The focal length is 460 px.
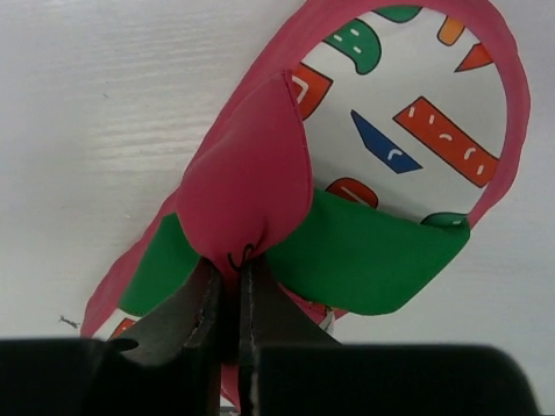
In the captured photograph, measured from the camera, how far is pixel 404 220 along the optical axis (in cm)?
17.5

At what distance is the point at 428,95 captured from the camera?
169 mm

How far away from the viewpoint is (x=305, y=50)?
16.5 cm

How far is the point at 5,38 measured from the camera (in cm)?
19.6

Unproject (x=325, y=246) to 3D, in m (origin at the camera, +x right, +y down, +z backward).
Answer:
(0.017, 0.014, -0.163)

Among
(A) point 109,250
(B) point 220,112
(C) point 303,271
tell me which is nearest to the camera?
(C) point 303,271

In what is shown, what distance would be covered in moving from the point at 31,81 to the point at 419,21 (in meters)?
0.169

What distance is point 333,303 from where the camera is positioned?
6.57 inches

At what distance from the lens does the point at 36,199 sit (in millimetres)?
235

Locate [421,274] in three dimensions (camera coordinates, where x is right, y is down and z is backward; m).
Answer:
(0.056, 0.026, -0.182)

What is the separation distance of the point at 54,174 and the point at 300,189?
0.498 ft

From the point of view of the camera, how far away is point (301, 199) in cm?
13.5

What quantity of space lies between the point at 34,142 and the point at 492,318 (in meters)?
0.253

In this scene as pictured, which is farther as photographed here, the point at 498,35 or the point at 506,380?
the point at 498,35

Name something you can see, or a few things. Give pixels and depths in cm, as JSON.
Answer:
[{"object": "patterned white insole", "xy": [407, 112], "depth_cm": 17.1}]

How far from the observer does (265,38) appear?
7.45 inches

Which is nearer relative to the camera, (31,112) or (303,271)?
(303,271)

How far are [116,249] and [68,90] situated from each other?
0.288 feet
